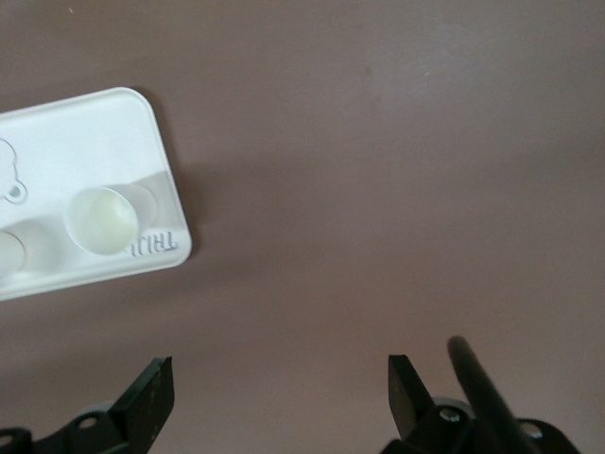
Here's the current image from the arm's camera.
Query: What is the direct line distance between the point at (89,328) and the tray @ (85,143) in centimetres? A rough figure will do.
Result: 26
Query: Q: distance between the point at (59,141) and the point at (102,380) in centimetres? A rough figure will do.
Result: 34
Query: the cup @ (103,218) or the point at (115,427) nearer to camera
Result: point at (115,427)
